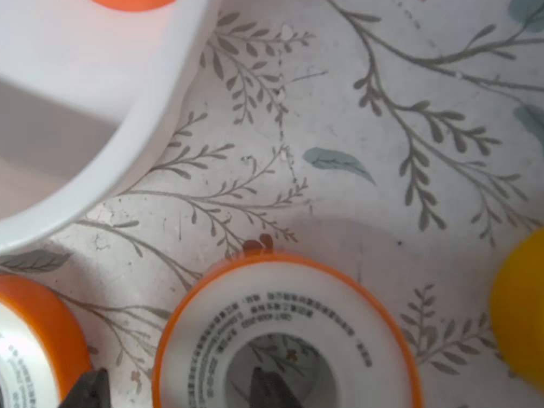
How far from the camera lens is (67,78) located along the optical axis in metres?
0.12

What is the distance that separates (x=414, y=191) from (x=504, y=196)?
0.089 ft

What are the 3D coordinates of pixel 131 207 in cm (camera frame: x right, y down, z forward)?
(-5.2, 0.1, 12.4)

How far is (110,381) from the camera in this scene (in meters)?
0.12

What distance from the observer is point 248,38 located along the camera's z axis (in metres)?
0.13

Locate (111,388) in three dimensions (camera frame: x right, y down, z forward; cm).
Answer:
(-5.8, 6.2, 12.3)

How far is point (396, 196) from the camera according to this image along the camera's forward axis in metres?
0.14

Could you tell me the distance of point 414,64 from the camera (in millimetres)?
138

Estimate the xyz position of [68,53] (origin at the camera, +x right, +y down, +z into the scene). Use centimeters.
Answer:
(-7.6, -5.3, 12.0)

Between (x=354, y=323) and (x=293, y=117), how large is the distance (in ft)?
0.21

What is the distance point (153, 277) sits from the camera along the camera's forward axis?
12.5cm

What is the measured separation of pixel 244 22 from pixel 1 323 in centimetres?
12.6

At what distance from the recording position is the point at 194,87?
128 millimetres

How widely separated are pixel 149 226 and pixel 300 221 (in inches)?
2.09

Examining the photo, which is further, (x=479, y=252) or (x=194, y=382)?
(x=479, y=252)

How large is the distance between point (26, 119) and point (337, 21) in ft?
0.39

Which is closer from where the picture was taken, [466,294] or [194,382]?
[194,382]

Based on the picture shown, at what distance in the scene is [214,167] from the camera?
5.07 inches

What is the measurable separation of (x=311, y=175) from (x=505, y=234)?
0.205 ft

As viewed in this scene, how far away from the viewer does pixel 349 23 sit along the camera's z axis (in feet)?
0.45
